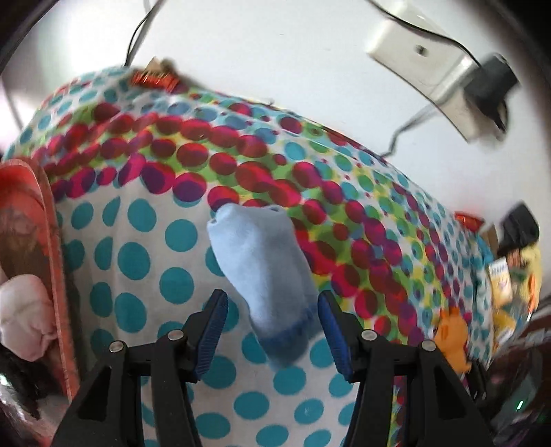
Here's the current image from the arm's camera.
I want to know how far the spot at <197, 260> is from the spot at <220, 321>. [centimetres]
5.4 centimeters

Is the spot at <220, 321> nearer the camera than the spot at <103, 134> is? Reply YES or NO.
YES

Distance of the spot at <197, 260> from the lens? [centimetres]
13.8 centimeters

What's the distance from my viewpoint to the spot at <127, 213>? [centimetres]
12.1 centimeters

